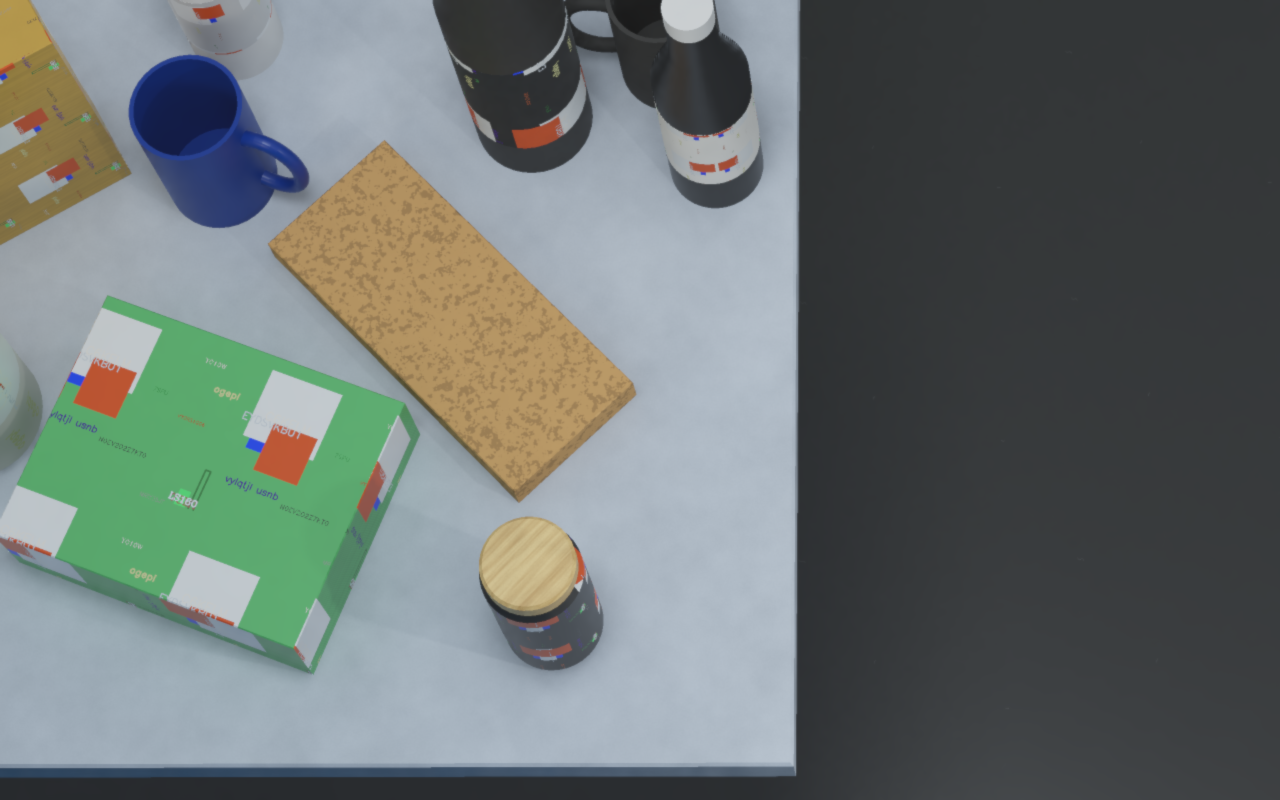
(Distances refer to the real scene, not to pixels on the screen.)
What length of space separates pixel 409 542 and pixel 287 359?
148mm

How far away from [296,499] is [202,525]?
5.9cm

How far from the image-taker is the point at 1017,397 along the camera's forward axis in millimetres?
2765

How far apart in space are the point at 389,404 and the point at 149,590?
18.3cm

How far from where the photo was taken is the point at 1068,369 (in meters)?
2.769

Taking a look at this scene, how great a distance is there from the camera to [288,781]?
2.717 meters

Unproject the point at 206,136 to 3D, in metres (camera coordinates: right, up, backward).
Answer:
(-0.282, 0.171, -2.182)

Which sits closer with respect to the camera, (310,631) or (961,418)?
(310,631)

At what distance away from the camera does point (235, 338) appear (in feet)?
7.013

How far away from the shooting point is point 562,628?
1964 millimetres

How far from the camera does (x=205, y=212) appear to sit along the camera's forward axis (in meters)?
2.140

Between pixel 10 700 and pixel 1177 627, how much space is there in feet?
3.366

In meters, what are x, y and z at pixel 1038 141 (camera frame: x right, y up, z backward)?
(0.337, 0.219, -2.838)

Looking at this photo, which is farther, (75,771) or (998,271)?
(998,271)

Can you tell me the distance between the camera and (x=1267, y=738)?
2652 mm

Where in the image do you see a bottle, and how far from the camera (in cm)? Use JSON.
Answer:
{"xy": [706, 108], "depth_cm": 199.8}

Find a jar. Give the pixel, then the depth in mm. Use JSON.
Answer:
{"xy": [540, 593], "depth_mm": 1922}

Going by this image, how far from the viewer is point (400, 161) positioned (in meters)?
2.141

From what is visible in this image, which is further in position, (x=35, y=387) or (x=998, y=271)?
(x=998, y=271)
